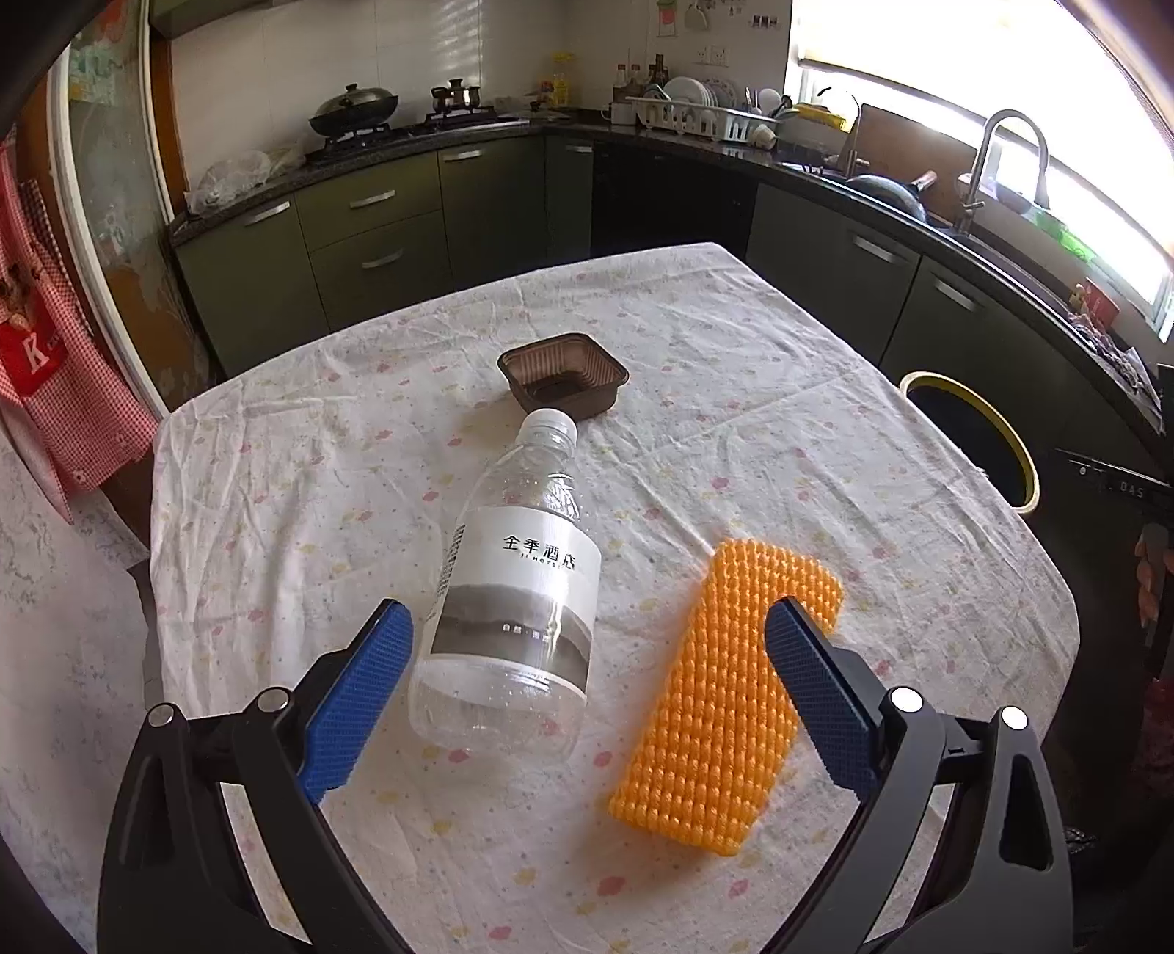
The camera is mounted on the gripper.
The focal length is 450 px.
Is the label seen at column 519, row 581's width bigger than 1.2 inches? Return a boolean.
true
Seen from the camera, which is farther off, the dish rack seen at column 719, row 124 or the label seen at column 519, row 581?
the dish rack
